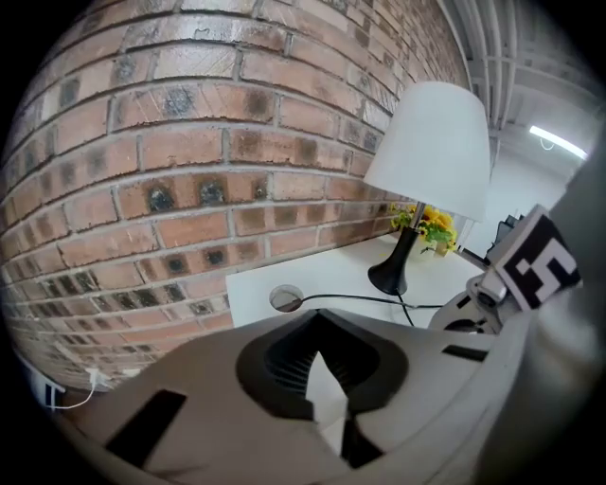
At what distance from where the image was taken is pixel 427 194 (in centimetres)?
12.6

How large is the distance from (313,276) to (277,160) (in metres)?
0.223

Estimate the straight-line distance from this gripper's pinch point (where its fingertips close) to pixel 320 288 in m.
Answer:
0.154

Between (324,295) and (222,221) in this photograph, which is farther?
(324,295)

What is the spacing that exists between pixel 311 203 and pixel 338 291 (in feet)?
0.590

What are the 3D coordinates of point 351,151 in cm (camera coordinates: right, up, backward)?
(8.2, 18.5, -27.2)

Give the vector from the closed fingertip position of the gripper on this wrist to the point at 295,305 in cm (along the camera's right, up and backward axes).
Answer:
(-3.7, -6.0, -11.5)

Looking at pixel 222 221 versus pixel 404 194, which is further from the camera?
pixel 222 221

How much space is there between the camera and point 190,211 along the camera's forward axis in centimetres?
16.9

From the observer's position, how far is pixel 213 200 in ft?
0.596

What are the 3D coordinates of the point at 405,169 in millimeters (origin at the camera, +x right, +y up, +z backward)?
(108, 80, -140)

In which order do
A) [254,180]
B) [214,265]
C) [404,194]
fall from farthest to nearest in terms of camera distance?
[214,265], [254,180], [404,194]

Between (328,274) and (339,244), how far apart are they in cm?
12.4

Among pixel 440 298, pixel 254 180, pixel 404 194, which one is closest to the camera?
pixel 404 194

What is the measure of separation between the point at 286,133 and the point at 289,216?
0.145m

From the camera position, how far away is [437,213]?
33.5 cm

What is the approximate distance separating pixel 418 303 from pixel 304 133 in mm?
388

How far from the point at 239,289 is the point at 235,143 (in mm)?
230

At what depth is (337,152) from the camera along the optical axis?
25.7cm

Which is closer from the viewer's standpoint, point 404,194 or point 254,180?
point 404,194

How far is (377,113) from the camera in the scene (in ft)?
0.825

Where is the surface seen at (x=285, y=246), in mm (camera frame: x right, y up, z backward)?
(-58, -19, -299)

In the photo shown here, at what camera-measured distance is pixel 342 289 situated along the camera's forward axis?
263 mm

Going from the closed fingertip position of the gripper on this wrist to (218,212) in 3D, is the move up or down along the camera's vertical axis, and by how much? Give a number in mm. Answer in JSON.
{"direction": "up", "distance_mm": 92}

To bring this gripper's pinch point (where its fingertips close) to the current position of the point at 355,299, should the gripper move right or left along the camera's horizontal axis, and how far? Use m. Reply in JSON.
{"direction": "right", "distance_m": 0.069}

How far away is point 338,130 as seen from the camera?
0.760 ft

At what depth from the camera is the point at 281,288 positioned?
0.251 m
